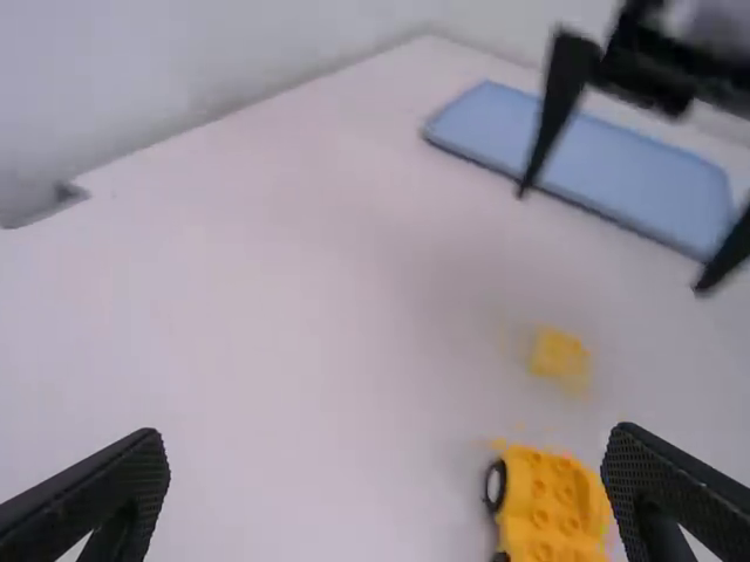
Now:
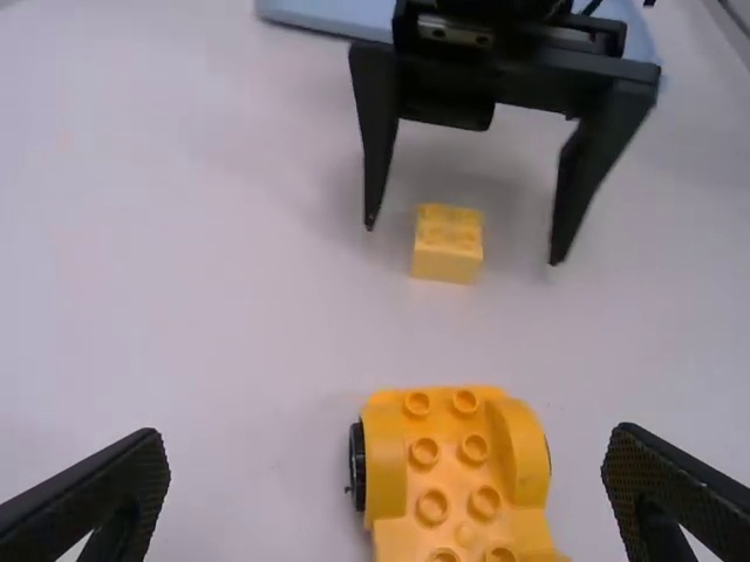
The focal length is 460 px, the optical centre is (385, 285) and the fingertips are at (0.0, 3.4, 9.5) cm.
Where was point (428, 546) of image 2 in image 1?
[536, 539]
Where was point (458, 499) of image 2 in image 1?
[555, 519]
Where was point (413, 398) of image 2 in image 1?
[533, 456]
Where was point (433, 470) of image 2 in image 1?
[541, 498]
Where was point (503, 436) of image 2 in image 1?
[583, 492]
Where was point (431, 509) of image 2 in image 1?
[539, 520]
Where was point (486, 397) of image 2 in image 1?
[576, 467]
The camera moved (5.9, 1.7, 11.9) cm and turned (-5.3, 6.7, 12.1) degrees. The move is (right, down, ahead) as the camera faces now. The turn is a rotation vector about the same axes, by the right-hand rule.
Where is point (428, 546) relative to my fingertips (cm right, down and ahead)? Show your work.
Same point in image 1: (536, 539)
Lens distortion: small
Without the rotation = (536, 539) rotated by (5.3, -6.7, -12.1) degrees = (515, 450)
Disparity in y = 450 - 546 = -96 px
Pixels from centre = 450 - 285 = 165 px
Depth = (focal length · move down - pixels from centre · move ahead) / disparity = (460 · 1.7 - 165 · 11.9) / (-96) = (782 - 1963.5) / (-96) = -1181.5 / (-96) = 12.3 cm
Right of the camera = (x - centre x) · depth / focal length = (428 - 385) · 12.3 / 460 = 1.1 cm
Down from the camera = (y - centre y) · depth / focal length = (546 - 285) · 12.3 / 460 = 7.0 cm
From the fingertips = (right, down, depth) - fingertips = (1.1, 7.0, 12.3) - (0.0, 3.4, 9.5) = (1.1, 3.6, 2.8) cm
Would the fingertips close on that exact spot? no
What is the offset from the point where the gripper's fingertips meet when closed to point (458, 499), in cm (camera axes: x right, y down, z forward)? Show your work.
Same point in image 1: (555, 519)
Lens distortion: small
Without the rotation = (555, 519) rotated by (5.3, -6.7, -12.1) degrees = (528, 428)
Disparity in y = 428 - 499 = -71 px
Pixels from centre = 428 - 285 = 143 px
Depth = (focal length · move down - pixels from centre · move ahead) / disparity = (460 · 1.7 - 143 · 11.9) / (-71) = (782 - 1701.7) / (-71) = -919.7 / (-71) = 13.0 cm
Right of the camera = (x - centre x) · depth / focal length = (458 - 385) · 13.0 / 460 = 2.1 cm
Down from the camera = (y - centre y) · depth / focal length = (499 - 285) · 13.0 / 460 = 6.0 cm
From the fingertips = (right, down, depth) - fingertips = (2.1, 6.0, 13.0) - (0.0, 3.4, 9.5) = (2.1, 2.6, 3.5) cm
Would the fingertips close on that exact spot? no
